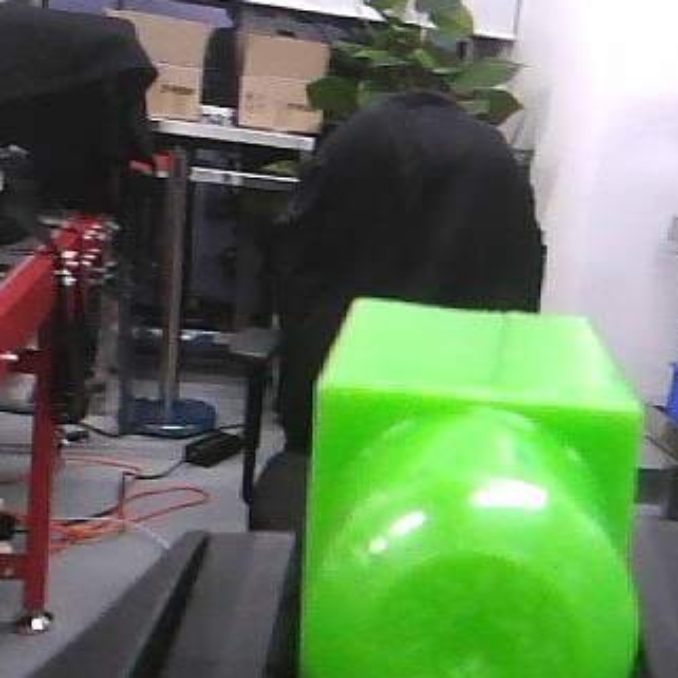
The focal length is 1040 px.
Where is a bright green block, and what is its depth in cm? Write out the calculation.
Position in the image: (467, 476)
Opposite edges: (303, 575), (635, 590)
Size in pixels = sqrt((635 - 303)**2 + (590 - 575)**2) = 332 px
Real size ~ 2.7 cm
Depth = focal length * real size / size in pixels = 1040 * 2.7 / 332 = 8.5 cm
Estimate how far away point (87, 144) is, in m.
2.279
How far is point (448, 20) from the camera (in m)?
3.257
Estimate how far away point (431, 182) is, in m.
2.134
